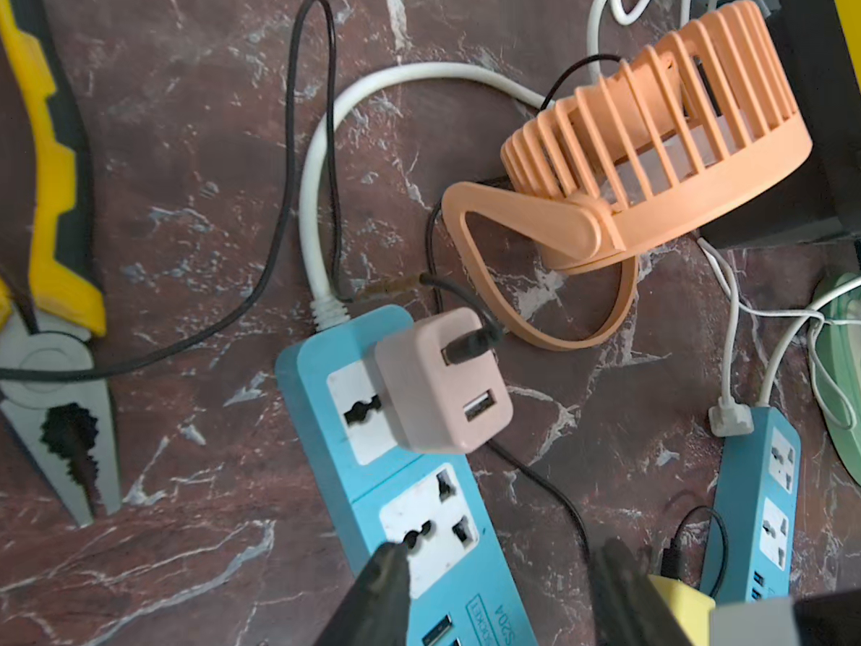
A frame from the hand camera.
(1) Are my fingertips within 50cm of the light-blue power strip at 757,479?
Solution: Yes.
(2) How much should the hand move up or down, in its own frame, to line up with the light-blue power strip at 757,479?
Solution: Down 17.5cm.
